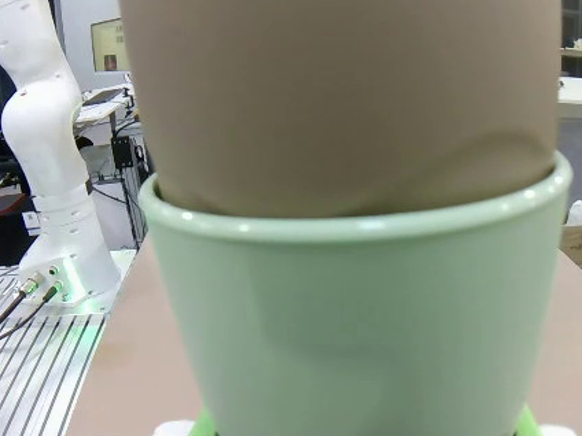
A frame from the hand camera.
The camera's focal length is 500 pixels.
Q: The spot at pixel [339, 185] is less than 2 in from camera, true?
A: No.
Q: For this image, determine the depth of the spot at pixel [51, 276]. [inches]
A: 32.4 in.
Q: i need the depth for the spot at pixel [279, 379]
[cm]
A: 7.4 cm.
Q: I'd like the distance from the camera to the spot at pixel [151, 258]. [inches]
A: 27.9 in.
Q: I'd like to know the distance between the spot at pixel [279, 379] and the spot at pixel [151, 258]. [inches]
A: 26.2 in.
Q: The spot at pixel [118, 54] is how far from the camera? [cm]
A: 309.0 cm.
